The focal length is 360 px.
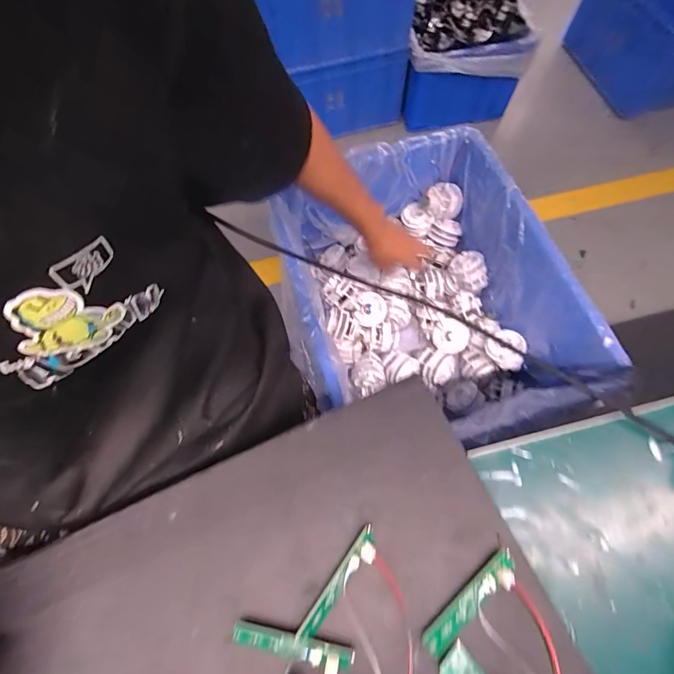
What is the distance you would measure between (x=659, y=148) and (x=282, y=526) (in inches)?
77.67

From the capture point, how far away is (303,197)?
686mm

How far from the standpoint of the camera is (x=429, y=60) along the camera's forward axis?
107.7 centimetres

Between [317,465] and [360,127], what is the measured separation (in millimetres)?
1504

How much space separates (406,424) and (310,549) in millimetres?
120

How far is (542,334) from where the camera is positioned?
25.48 inches

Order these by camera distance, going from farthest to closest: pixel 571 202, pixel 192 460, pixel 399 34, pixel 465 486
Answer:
pixel 571 202 → pixel 399 34 → pixel 192 460 → pixel 465 486

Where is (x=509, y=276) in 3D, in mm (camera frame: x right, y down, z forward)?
(329, -115, 691)

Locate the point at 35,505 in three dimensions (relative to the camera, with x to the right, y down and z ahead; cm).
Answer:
(-22.9, 12.8, 27.5)

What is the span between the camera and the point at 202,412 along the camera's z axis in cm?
33.9

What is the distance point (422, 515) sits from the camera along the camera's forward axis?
281 mm

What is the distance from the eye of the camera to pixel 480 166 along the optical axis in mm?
649

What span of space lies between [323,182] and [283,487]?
348mm

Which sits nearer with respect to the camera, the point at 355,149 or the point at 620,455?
the point at 620,455

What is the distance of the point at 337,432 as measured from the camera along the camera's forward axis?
30.6 cm

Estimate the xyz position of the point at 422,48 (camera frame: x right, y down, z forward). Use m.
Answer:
(0.250, -0.847, 1.068)

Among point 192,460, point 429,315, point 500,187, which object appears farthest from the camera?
point 429,315

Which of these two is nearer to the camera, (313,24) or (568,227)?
(313,24)

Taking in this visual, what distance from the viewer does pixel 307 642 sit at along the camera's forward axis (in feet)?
0.81

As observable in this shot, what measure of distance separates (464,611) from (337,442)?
5.68 inches

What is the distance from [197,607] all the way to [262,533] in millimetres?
66

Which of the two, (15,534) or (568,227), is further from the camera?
(568,227)

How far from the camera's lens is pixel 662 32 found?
102.8cm
